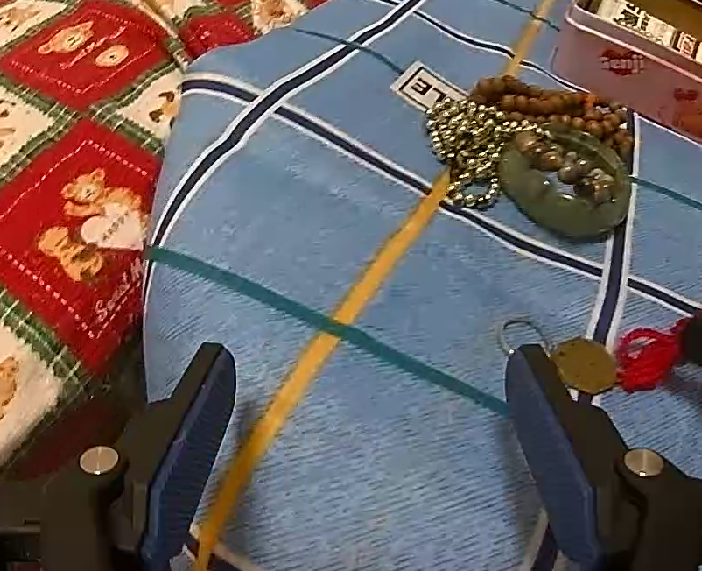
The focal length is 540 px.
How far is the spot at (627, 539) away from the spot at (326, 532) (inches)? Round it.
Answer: Straight line: 3 in.
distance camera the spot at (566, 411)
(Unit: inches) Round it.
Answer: About 4 in.
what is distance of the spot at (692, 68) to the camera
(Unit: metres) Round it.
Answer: 0.24 m or so.
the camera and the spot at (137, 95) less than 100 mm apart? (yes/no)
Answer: no
